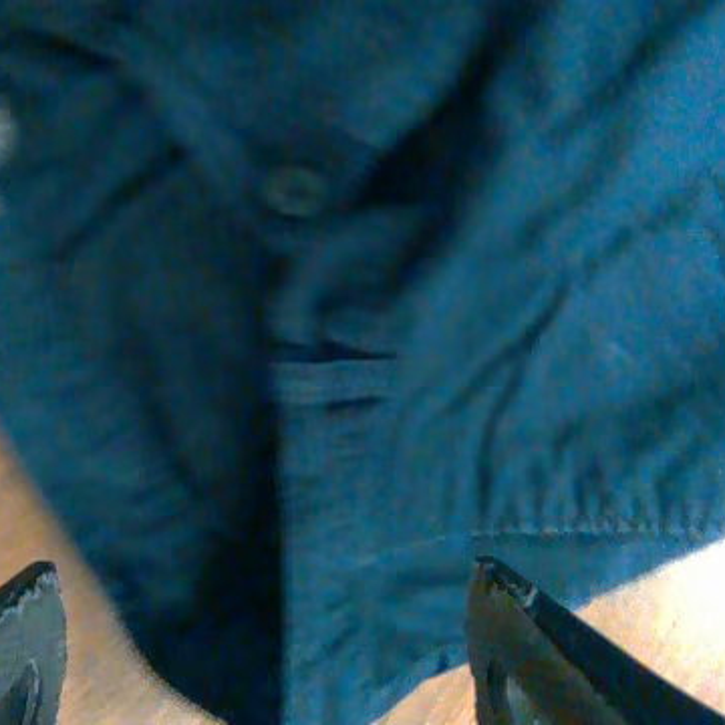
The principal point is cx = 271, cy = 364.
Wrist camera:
Q: Describe the button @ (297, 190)'s position with the gripper's fingertips as the reference point: three values x, y, z in inches, camera axes x right, y down, z forward.
A: (0.4, -3.6, 4.9)
